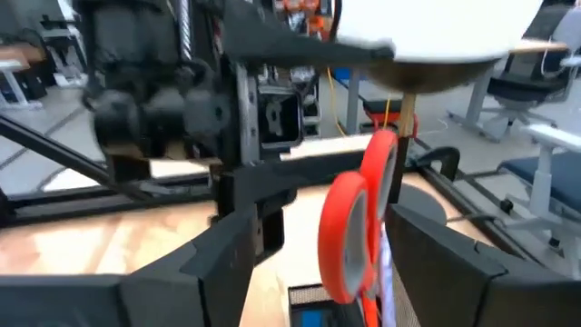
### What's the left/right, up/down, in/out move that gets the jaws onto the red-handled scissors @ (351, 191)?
Right by 1.0 centimeters, up by 1.3 centimeters and back by 0.5 centimeters

